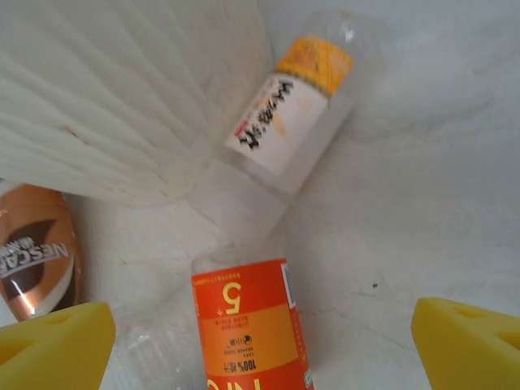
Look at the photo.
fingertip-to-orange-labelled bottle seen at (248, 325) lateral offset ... left 0.6 centimetres
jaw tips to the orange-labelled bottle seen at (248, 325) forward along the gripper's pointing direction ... 4.7 centimetres
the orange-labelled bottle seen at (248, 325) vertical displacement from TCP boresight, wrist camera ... down 5.8 centimetres
